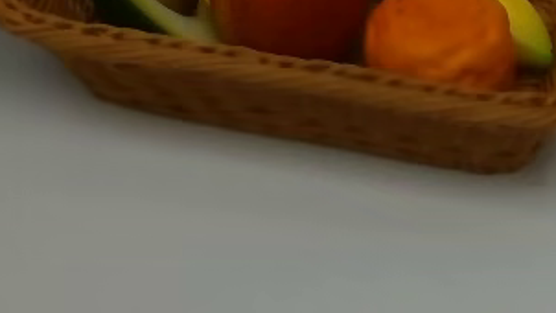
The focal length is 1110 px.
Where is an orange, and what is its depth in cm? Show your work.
Location: (437, 30)
Edges: (371, 16), (513, 45)
Apparent size = √((513 − 371)² + (45 − 16)²) = 145 px
Actual size ≈ 7.0 cm
Distance = focal length × actual size ÷ apparent size = 1110 × 7.0 ÷ 145 = 53.6 cm
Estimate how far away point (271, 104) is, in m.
0.533
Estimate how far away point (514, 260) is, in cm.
52.2
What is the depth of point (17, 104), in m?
0.578
